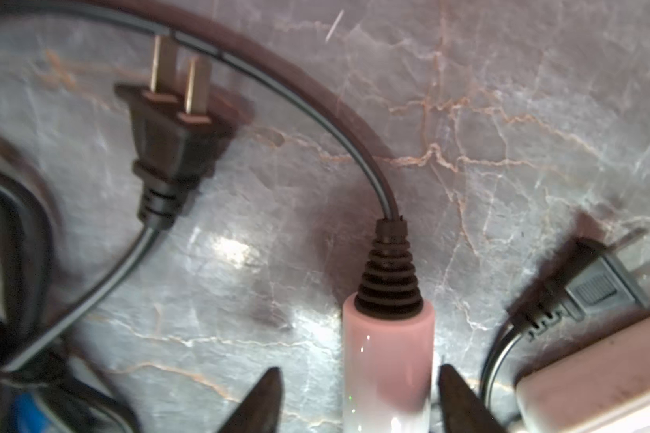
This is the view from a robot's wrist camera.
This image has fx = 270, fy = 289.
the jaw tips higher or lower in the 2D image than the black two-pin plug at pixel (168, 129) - Lower
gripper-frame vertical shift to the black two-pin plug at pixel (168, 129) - Up 8cm
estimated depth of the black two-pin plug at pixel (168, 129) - 8cm
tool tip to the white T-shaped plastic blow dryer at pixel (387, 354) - 2cm
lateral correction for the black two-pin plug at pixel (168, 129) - Left 5cm
